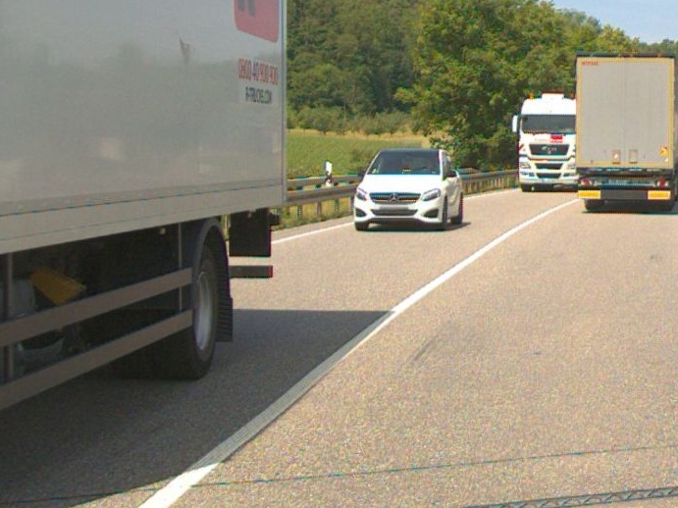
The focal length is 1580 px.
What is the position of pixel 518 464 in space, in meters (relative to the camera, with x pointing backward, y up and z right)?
(-8.01, -1.01, 0.90)

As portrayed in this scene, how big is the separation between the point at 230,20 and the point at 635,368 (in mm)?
3771

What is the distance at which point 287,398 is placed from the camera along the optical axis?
33.9ft

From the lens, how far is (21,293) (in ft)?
25.4

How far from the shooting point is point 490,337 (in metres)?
13.5

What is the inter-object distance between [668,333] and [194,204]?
5.09m

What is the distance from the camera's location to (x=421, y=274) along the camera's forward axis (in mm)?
20251

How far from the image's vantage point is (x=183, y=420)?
9.67 metres

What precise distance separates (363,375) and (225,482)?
3.56 metres

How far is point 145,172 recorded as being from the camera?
9.34 meters

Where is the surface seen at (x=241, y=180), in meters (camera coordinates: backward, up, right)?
(-11.84, 0.52, -0.70)

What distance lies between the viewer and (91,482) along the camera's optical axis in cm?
788

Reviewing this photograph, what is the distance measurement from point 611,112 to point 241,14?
28533 mm

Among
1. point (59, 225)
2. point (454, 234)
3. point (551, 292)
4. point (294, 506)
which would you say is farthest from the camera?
point (454, 234)

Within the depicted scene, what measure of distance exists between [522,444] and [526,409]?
4.33ft

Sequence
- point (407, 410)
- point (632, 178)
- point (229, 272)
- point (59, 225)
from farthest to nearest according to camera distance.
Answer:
1. point (632, 178)
2. point (229, 272)
3. point (407, 410)
4. point (59, 225)

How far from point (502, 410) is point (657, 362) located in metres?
2.50

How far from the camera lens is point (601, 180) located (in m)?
39.6

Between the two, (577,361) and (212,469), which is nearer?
(212,469)

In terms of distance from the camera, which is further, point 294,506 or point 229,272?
point 229,272

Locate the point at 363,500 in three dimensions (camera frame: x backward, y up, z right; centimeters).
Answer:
(-732, -106, 12)

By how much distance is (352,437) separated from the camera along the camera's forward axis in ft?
29.2

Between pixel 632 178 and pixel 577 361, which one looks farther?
pixel 632 178
